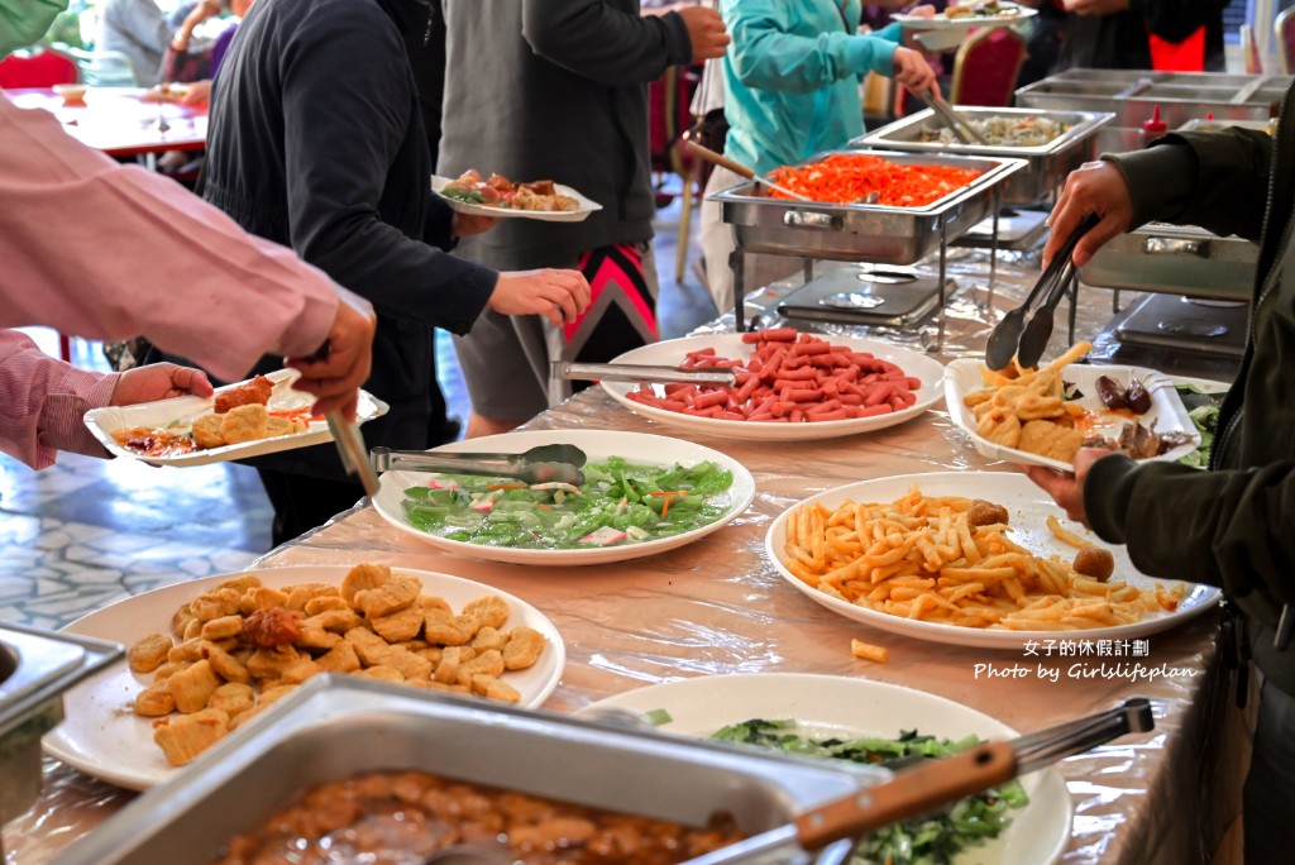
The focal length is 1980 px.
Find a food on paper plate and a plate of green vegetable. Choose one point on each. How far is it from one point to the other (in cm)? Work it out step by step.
Food on paper plate: at (310, 643), depth ≈ 162.3 cm
Plate of green vegetable: at (573, 516), depth ≈ 195.4 cm
Offset in the image plane ≈ 22.2 cm
Depth offset = 195.4 - 162.3 = 33.1 cm
Straight-line distance = √(offset in the image plane² + depth offset²) = √(22.2² + 33.1²) = 39.9 cm
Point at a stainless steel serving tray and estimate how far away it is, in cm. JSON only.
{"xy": [863, 220], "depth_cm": 260.7}
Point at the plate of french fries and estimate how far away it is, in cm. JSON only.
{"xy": [971, 564], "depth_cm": 178.2}
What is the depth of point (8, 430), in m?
1.943
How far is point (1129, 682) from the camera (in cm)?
167.5
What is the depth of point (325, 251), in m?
2.237
